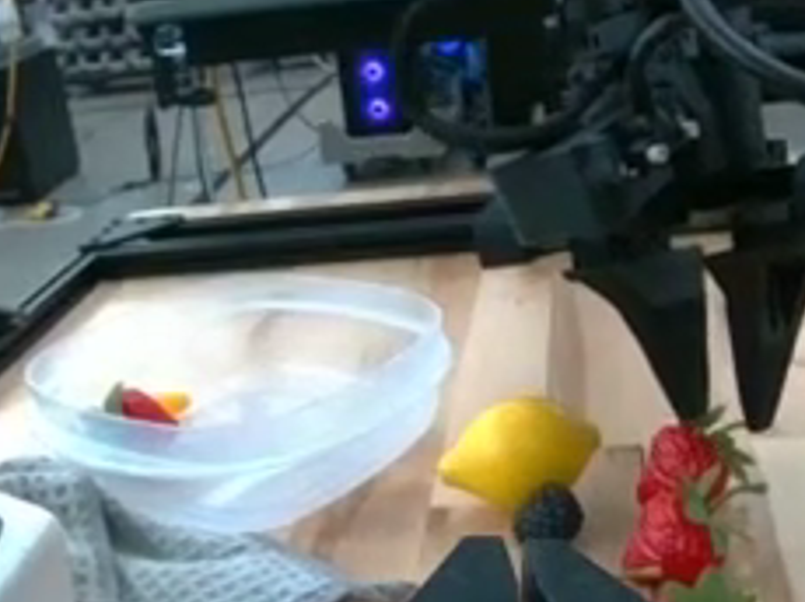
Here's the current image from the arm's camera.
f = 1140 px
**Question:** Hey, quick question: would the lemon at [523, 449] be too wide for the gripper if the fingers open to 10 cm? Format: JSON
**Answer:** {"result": false}

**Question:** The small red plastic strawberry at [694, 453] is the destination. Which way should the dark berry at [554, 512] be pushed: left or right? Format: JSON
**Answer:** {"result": "right"}

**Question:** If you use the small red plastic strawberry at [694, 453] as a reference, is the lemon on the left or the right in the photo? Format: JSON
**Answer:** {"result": "left"}

